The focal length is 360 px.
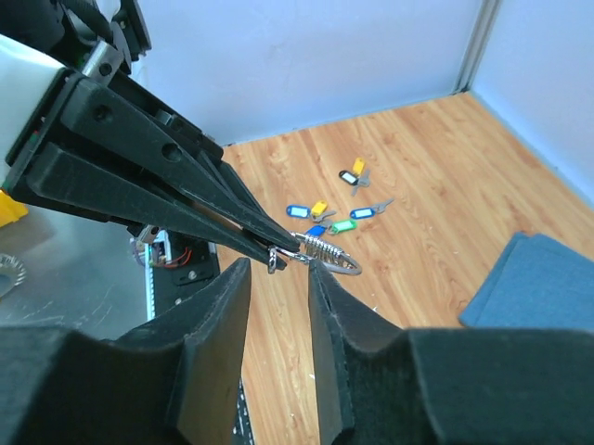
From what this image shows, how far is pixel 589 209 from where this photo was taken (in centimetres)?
68.6

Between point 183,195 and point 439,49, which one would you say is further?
point 439,49

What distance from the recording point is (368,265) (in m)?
0.635

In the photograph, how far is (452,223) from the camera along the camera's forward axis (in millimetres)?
681

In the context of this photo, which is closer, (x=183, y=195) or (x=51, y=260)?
(x=183, y=195)

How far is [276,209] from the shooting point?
725 millimetres

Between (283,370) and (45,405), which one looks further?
(283,370)

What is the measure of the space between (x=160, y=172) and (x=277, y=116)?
77.5 cm

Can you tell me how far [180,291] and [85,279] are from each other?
0.183 m

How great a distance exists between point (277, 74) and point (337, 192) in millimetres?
310

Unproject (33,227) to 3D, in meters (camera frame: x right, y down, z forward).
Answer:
(-0.531, 0.015, 0.729)

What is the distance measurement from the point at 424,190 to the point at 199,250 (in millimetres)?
462

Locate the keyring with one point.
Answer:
[334, 257]

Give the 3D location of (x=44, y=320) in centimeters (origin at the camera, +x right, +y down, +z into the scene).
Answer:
(-42.0, 16.8, 59.9)

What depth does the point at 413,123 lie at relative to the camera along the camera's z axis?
869 mm

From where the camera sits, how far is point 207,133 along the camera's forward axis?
88.6 centimetres

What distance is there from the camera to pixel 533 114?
79.4 cm

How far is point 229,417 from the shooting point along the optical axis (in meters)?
0.097
